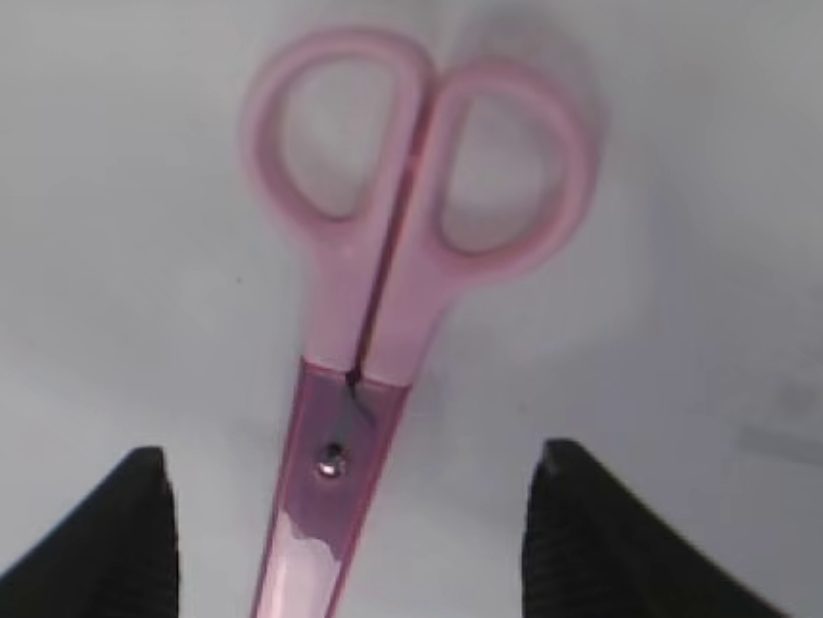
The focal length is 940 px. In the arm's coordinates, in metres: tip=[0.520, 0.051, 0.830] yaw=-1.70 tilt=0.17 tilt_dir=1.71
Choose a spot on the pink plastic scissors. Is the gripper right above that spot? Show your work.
Pink plastic scissors: pixel (378, 311)
Where the gripper would land: (380, 323)
Gap right in the picture ~ 0.000 m
Gap up in the picture ~ 0.002 m
Picture right, in the arm's axes = (cos(yaw), sin(yaw)) = (cos(-1.70), sin(-1.70)) = (-0.129, -0.992)
Picture up, in the arm's axes = (-sin(yaw), cos(yaw)) = (0.992, -0.129)
Move = gap right * picture right + gap up * picture up = 0.000 * (-0.129, -0.992) + 0.002 * (0.992, -0.129) = (0.002, 0.000) m
New position = tip + move = (0.520, 0.051) + (0.002, 0.000) = (0.522, 0.051) m
Distance to move = sqrt(0.002**2 + 0.000**2) = 0.002 m
Lined up (within 0.02 m)? 0.002 < 0.02, so yes
